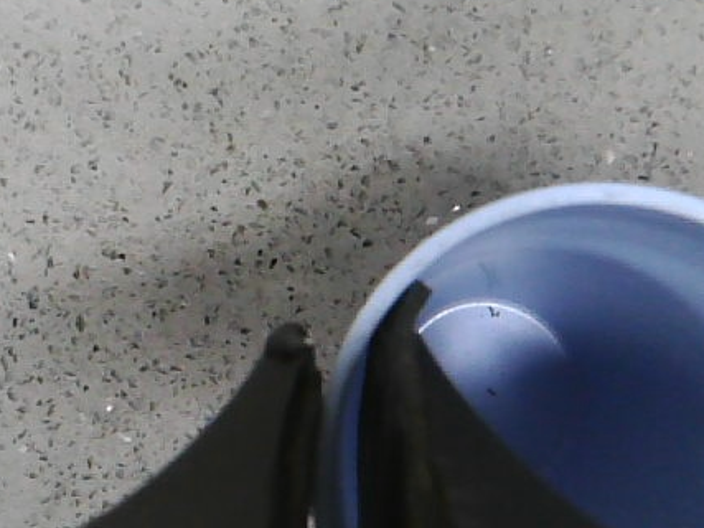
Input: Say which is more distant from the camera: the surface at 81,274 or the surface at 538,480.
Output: The surface at 81,274
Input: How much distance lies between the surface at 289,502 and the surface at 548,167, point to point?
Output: Approx. 15.5 cm
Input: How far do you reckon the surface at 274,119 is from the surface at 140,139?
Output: Approx. 3.7 cm
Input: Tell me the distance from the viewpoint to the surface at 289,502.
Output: Approx. 8.3 cm
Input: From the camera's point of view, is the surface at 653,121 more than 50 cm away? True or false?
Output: False
